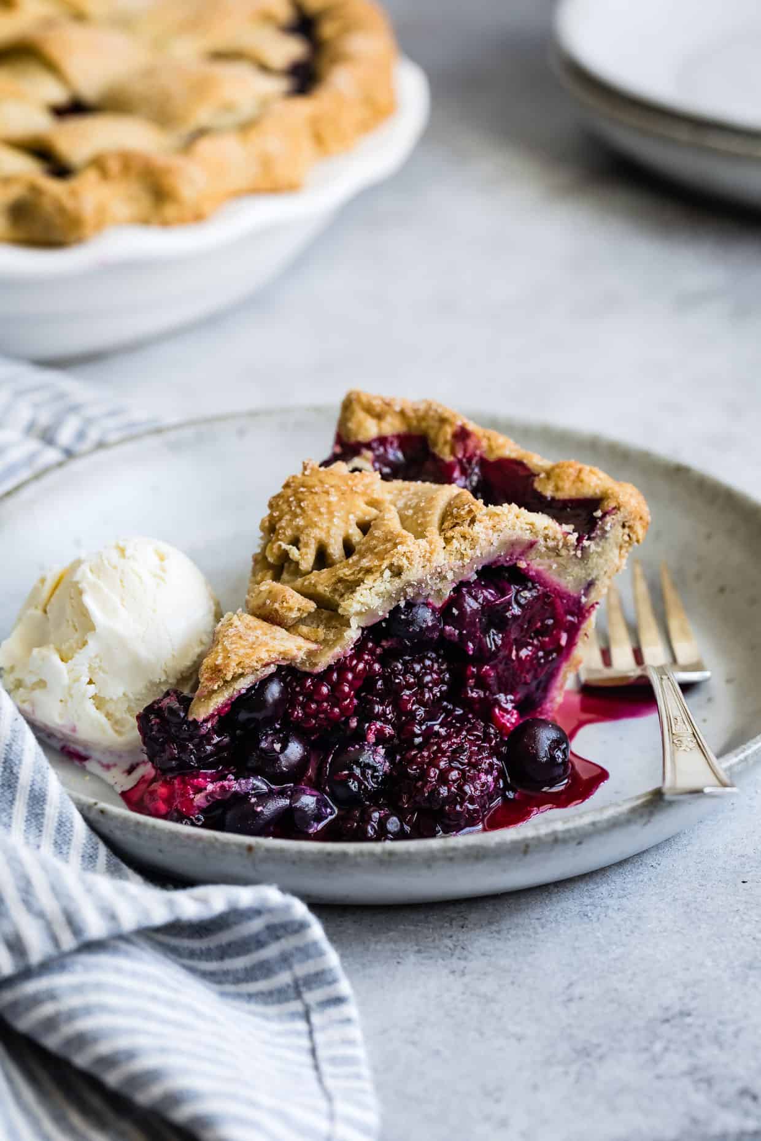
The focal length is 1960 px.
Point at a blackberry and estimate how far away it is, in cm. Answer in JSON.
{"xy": [453, 773], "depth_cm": 47.6}
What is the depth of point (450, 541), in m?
0.502
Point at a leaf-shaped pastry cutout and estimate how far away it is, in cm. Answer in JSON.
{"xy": [321, 517], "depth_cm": 51.4}
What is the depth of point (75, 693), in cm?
50.3
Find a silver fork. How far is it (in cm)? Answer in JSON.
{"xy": [663, 679], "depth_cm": 50.6}
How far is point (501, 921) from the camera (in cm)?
45.8
